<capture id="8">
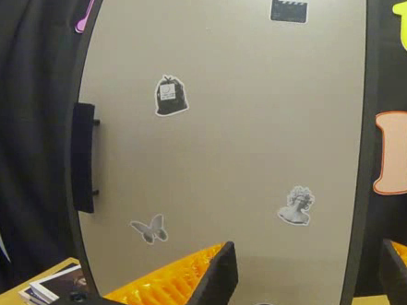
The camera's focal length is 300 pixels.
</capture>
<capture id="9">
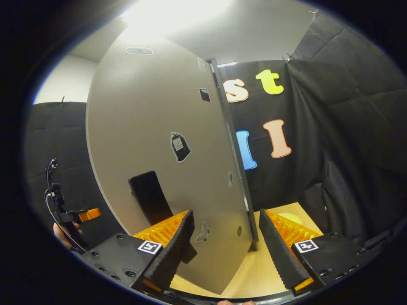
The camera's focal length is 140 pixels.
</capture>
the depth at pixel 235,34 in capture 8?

31.3 cm

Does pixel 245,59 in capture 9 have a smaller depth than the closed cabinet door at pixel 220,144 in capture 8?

No

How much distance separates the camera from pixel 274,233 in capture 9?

7.9 cm

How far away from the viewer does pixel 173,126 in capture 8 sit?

34.3 cm

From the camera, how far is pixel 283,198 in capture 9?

75.7 cm

